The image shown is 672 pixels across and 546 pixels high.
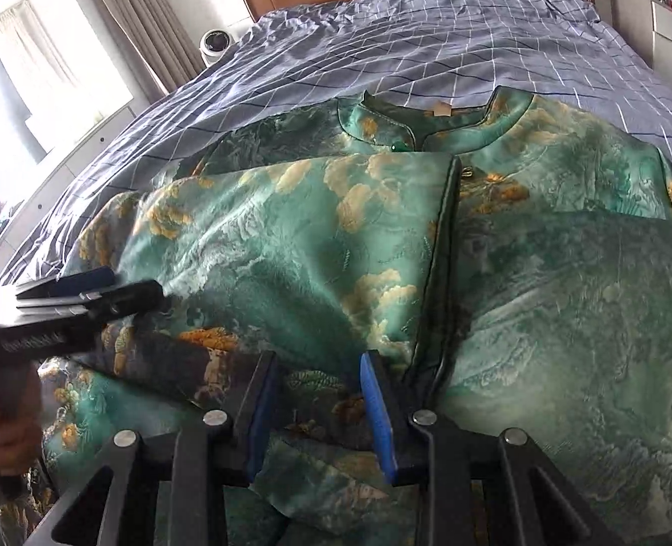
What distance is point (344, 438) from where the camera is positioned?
0.101 m

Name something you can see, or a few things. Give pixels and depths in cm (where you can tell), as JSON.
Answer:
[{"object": "bed", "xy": [426, 47], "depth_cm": 44.0}, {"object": "green garment", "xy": [275, 242], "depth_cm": 14.3}, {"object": "bright window", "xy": [1, 81]}]

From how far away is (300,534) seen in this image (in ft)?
0.260

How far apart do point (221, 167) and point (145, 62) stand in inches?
87.77

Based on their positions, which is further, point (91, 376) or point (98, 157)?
point (98, 157)

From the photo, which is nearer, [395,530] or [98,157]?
[395,530]

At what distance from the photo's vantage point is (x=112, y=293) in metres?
0.128

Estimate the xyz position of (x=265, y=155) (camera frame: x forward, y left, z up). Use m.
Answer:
(0.232, 0.056, 0.095)

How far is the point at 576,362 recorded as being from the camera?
0.277ft

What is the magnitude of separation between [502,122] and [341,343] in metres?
0.192

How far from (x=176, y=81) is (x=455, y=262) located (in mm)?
2446

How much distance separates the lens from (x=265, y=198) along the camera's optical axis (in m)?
0.159

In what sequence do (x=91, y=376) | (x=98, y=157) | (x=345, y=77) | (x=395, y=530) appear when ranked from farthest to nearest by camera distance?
(x=98, y=157), (x=345, y=77), (x=91, y=376), (x=395, y=530)

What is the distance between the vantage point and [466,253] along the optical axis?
0.407ft

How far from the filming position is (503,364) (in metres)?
0.097

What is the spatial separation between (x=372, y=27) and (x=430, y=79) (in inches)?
25.60

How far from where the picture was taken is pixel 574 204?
0.123 meters

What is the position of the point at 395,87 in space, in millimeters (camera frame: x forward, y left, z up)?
(322, -74, 225)
